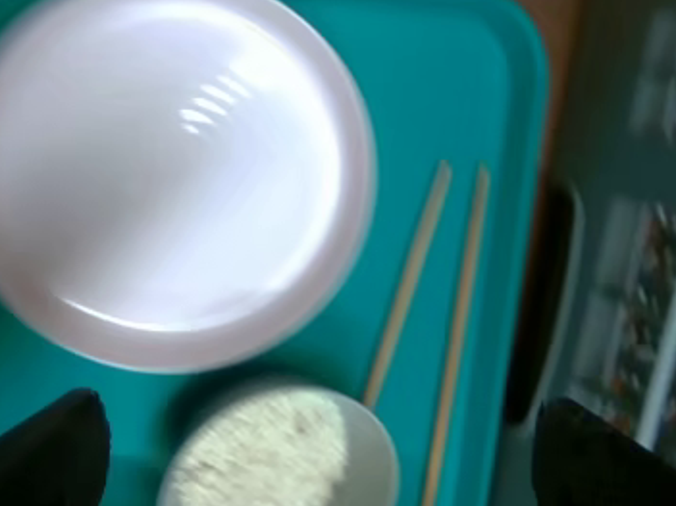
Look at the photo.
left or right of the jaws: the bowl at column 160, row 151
left

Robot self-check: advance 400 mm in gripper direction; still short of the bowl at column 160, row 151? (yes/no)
no

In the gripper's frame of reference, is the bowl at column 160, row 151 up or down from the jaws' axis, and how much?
down: 40 mm

